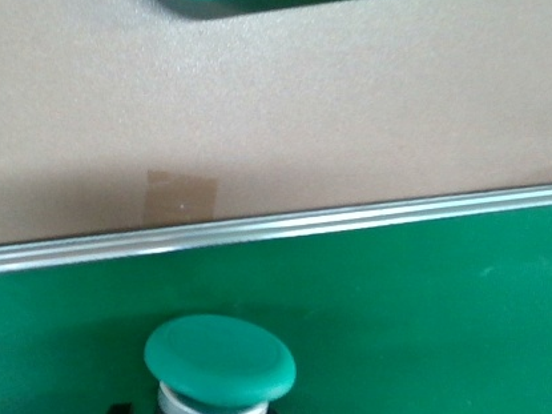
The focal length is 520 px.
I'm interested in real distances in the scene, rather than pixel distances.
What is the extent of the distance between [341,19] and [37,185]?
14.0 centimetres

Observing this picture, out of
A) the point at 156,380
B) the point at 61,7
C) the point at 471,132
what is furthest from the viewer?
the point at 471,132

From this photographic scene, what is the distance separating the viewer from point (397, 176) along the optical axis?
0.229 metres

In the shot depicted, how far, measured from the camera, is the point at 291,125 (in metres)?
0.218

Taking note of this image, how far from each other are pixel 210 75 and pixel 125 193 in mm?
60

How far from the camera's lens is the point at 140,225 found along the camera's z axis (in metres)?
0.216

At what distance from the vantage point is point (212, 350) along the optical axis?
0.136 metres

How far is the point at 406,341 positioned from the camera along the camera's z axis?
16.4cm

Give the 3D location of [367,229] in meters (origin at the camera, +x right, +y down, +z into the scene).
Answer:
(0.027, 0.007, 0.155)

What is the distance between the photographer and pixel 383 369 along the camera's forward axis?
0.539ft

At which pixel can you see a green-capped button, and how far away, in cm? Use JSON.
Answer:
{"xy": [218, 364], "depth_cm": 13.0}

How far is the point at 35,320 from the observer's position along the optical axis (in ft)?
0.470

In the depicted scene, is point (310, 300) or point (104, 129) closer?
point (310, 300)

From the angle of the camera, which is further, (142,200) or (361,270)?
(142,200)

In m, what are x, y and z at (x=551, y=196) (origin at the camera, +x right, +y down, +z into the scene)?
(0.086, -0.003, 0.170)

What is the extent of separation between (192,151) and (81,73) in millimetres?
53

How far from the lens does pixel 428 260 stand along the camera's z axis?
0.160 meters

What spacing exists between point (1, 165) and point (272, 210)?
0.113 metres
